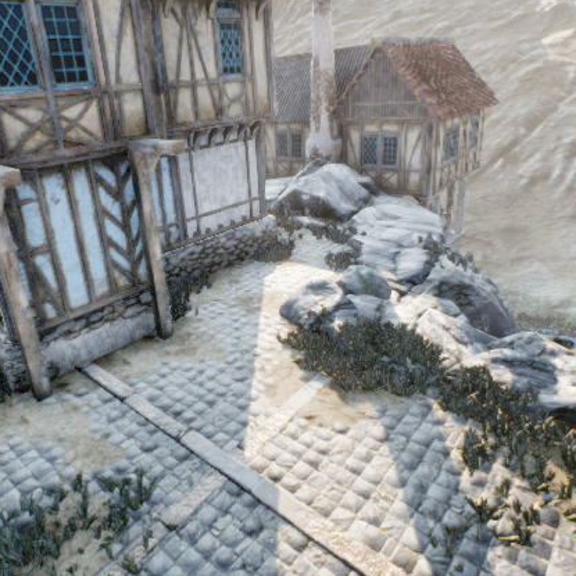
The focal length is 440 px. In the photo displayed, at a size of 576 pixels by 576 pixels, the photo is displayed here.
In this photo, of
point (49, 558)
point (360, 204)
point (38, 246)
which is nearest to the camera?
point (49, 558)

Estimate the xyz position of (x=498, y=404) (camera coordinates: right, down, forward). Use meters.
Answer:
(2.96, 1.61, 7.06)

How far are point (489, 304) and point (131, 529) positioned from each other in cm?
863

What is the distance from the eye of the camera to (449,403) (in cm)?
738

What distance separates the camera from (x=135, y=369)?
27.3 ft

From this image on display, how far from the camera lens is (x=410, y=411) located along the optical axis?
731cm

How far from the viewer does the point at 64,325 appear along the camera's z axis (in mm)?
7990

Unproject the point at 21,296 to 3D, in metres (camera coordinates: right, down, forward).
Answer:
(-4.31, 0.13, 6.74)

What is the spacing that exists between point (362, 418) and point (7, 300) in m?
5.92

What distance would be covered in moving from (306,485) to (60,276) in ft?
17.4

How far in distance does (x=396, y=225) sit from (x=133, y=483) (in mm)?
11075

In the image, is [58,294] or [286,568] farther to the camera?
[58,294]

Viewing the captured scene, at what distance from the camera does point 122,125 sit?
7537mm

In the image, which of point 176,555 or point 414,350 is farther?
point 414,350

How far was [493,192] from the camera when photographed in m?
39.6

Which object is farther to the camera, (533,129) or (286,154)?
(533,129)

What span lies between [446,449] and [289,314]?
4.14 metres

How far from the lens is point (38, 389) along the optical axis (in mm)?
7421

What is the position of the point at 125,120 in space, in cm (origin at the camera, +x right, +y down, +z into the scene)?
(-298, -309, 755)

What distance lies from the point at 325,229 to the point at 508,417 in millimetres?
8879

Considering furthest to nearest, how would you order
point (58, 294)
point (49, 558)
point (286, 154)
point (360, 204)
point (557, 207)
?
1. point (557, 207)
2. point (286, 154)
3. point (360, 204)
4. point (58, 294)
5. point (49, 558)

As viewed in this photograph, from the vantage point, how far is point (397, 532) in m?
5.56

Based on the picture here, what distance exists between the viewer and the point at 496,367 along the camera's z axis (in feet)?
26.2
